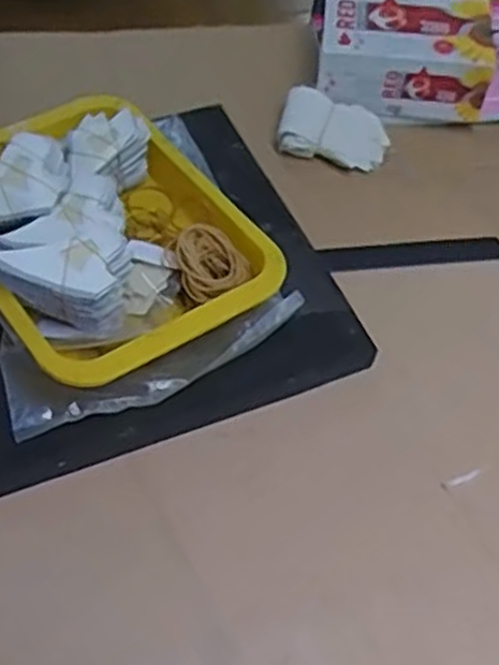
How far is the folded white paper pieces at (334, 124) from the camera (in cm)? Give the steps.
Opposite edges: (280, 114), (388, 150)
True size: about 10.4 cm
Size in the image = sqrt((388 - 280)^2 + (150 - 114)^2) = 114 px
Focal length: about 810 px
Depth = focal length * true size / size in the image = 810 * 10.4 / 114 = 73.9 cm
